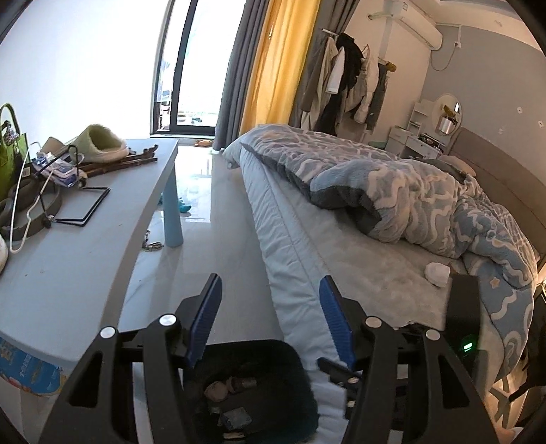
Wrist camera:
What's the z-distance of the spot at pixel (x=177, y=64) from the camera?
around 60.4 in

What's the z-distance of the spot at pixel (x=97, y=165) from the camera?
around 15.6 in

What's the z-distance of the spot at pixel (x=282, y=118) from the camera?
around 73.2 in

What's the z-distance of the spot at pixel (x=451, y=175) from the camera?
around 50.4 in

